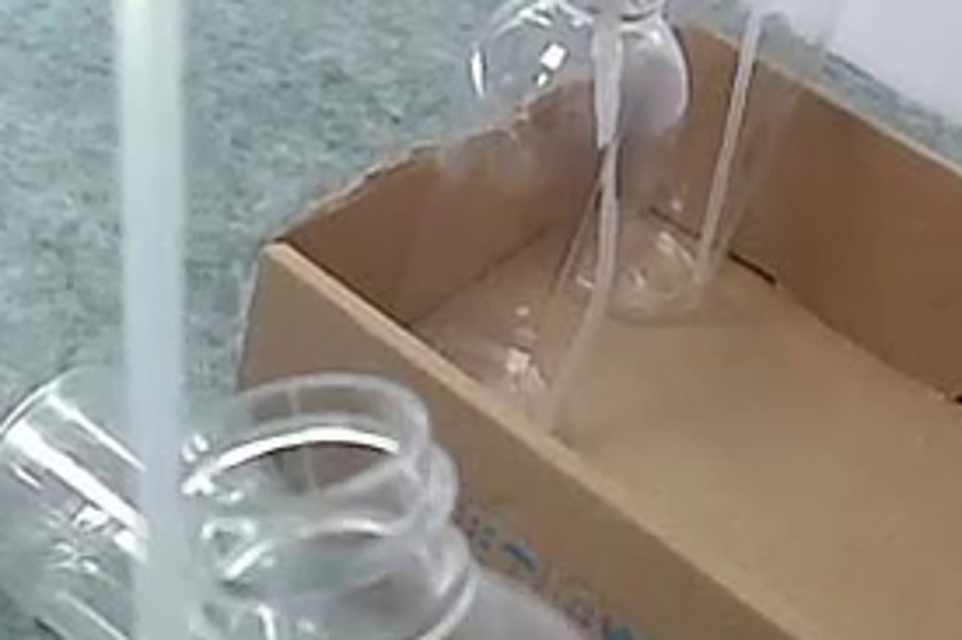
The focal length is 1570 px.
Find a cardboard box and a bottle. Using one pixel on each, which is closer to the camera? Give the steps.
Cardboard box: pixel (872, 505), depth ≈ 35.8 cm
Bottle: pixel (585, 40), depth ≈ 28.2 cm
Depths: 28.2 < 35.8
Closer: bottle
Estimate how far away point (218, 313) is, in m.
0.356
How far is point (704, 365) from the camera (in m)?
0.381
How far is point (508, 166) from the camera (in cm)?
30.5
